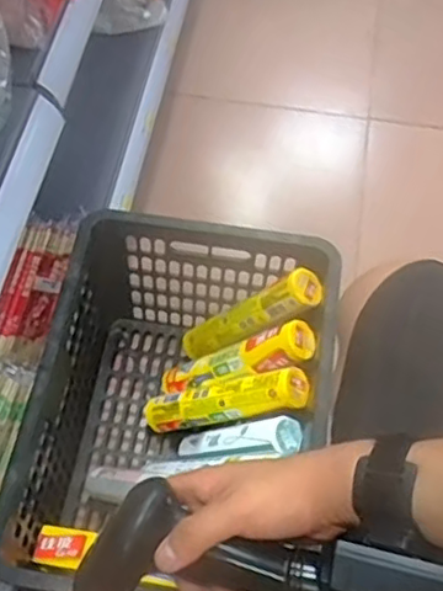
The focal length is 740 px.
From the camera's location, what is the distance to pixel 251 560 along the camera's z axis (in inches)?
18.10

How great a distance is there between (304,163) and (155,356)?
1.716 ft

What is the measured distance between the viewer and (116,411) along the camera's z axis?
1099 millimetres

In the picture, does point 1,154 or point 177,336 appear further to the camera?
point 177,336

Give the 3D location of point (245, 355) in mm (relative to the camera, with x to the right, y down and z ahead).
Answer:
(31, 81, 982)

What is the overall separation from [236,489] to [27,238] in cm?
68.3

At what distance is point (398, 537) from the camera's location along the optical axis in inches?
16.96

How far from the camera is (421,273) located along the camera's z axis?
569 millimetres

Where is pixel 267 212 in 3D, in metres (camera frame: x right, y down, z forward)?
(0.092, -0.165, 1.508)

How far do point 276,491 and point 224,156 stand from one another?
111.1 centimetres

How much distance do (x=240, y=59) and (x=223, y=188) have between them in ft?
1.297

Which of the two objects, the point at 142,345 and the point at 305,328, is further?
the point at 142,345

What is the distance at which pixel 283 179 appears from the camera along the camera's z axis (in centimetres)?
146.6

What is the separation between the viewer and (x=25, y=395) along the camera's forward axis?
0.864 m

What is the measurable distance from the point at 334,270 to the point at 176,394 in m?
0.277

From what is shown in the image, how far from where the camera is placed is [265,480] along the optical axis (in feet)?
1.468

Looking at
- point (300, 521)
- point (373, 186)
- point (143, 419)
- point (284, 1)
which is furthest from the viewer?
point (284, 1)

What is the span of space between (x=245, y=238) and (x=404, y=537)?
58.8 centimetres

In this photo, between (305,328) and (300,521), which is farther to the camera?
(305,328)

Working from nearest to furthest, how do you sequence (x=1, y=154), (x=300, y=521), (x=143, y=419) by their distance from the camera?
1. (x=300, y=521)
2. (x=1, y=154)
3. (x=143, y=419)

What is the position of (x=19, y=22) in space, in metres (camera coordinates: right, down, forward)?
(-0.217, -0.289, 0.801)

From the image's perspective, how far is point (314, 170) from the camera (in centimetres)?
144.6

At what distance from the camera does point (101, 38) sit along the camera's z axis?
4.121 ft
